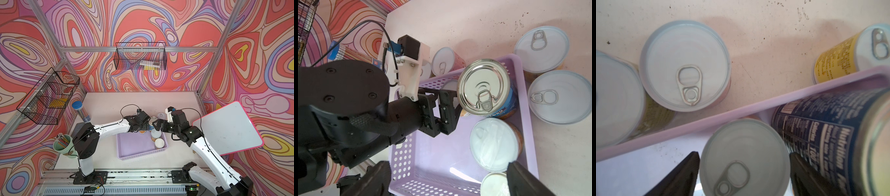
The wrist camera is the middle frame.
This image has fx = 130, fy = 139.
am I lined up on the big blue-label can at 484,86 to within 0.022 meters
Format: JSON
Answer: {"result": false}
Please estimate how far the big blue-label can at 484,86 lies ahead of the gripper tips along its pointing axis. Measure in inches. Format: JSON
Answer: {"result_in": 5.0}
